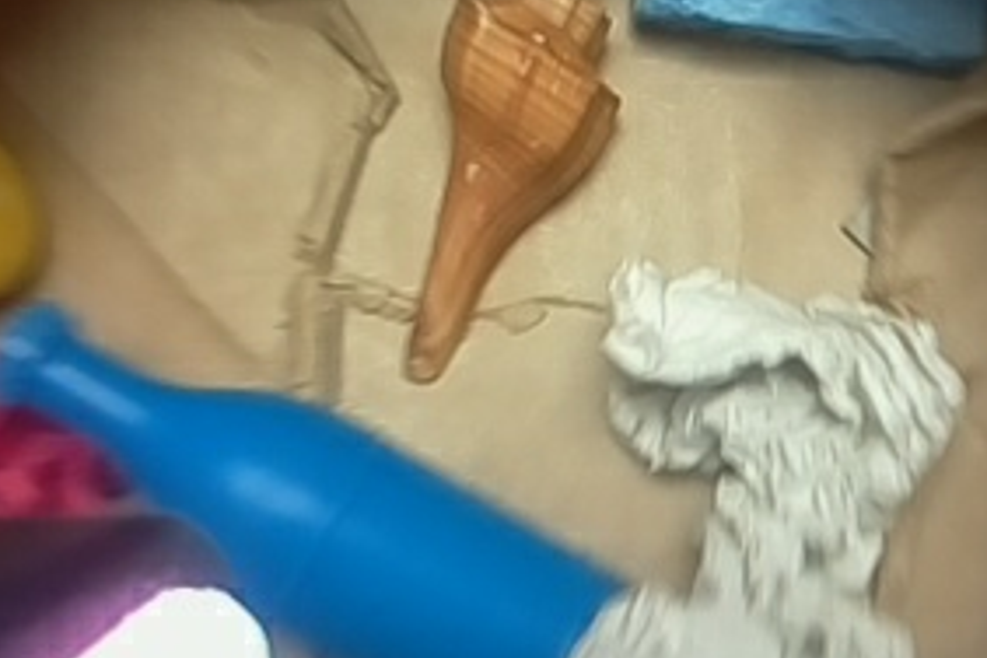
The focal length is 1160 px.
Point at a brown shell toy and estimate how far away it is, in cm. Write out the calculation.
Pixel: (530, 106)
Edge pixels: (452, 150), (594, 166)
Apparent size = sqrt((594 - 452)**2 + (166 - 150)**2) = 143 px
Actual size ~ 2.7 cm
Depth = focal length * actual size / apparent size = 1160 * 2.7 / 143 = 21.9 cm
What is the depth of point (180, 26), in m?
0.228
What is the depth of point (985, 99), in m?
0.226
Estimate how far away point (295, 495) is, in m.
0.172
